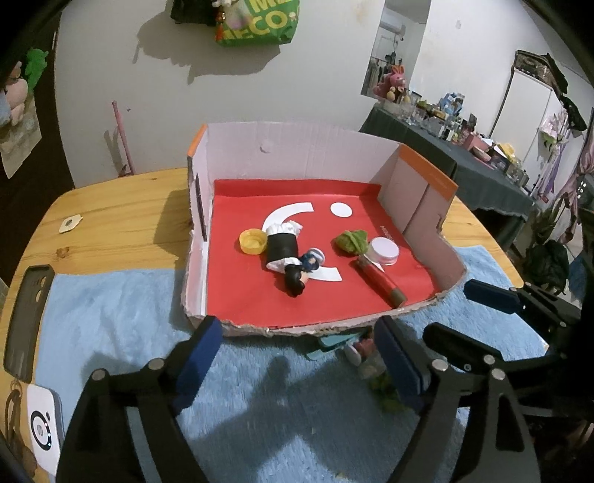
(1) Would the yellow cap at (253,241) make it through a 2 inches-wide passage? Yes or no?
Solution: yes
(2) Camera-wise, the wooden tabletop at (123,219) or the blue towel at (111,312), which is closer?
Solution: the blue towel
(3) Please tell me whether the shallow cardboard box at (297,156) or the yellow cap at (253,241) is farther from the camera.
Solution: the shallow cardboard box
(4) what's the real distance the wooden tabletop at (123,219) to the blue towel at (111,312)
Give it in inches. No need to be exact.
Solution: 6 inches
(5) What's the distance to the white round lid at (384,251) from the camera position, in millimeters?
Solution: 256 millimeters
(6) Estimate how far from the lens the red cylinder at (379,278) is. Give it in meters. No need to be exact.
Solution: 0.23 meters
